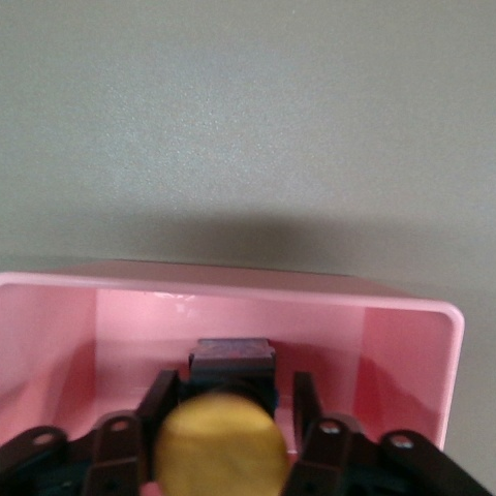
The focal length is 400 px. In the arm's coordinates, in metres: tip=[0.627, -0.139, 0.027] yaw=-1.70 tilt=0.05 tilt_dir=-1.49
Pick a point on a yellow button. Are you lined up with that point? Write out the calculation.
Yellow button: pixel (222, 439)
Spot straight below the gripper: (237, 395)
Offset right in the picture ≈ -0.004 m
Offset up in the picture ≈ 0.009 m, after correcting for the viewing angle (in raw pixels, the point is below the landing spot)
Picture right, in the arm's axes = (cos(yaw), sin(yaw)) = (cos(-1.70), sin(-1.70)) = (-0.129, -0.992)
Picture up, in the arm's axes = (-sin(yaw), cos(yaw)) = (0.992, -0.129)
Move = offset right · picture right + offset up · picture up = -0.004 · (-0.129, -0.992) + 0.009 · (0.992, -0.129) = (0.009, 0.003) m
Target = tip + move = (0.627, -0.139) + (0.009, 0.003) = (0.636, -0.136) m
Distance to move = √(0.009² + 0.003²) = 0.009 m
Lined up (within 0.02 m)? 0.009 < 0.02, so yes
